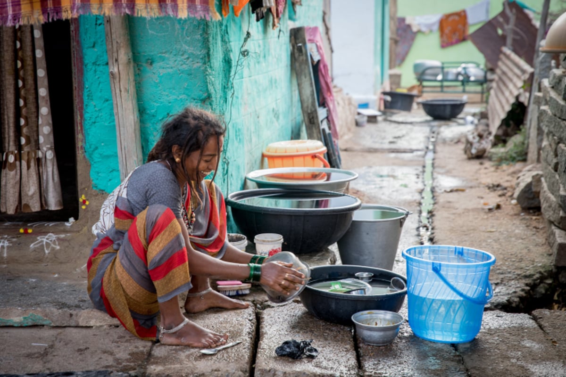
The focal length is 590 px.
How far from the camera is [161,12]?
3.17 meters

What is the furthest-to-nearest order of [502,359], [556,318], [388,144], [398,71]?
[398,71] → [388,144] → [556,318] → [502,359]

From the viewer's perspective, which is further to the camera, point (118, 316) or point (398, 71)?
point (398, 71)

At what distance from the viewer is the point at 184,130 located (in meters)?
2.90

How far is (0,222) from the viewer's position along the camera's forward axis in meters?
4.11

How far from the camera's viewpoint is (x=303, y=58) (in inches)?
271

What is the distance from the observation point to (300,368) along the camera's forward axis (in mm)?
2727

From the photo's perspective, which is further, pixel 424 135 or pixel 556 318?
pixel 424 135

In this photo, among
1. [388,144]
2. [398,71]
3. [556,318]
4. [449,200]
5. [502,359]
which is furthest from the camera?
[398,71]

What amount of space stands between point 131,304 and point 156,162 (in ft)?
2.36

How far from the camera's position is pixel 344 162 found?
8.88 meters

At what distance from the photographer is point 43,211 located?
476cm

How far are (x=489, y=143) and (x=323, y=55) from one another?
3.32 m

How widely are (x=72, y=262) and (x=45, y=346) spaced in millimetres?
953

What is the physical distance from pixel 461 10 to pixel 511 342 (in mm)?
20812

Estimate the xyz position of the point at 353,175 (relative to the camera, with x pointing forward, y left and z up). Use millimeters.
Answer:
(4828, -577, 110)

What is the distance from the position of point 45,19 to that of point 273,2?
2.43 metres

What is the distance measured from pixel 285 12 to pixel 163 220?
4288 millimetres

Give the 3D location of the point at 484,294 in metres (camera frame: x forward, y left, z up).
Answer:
(3.02, -1.03, -0.54)

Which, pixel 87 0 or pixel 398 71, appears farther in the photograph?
pixel 398 71

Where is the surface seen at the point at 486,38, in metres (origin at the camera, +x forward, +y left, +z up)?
(14.95, -5.17, 3.79)

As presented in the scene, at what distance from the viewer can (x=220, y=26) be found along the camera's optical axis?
12.9 feet

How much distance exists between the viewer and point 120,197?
2951mm
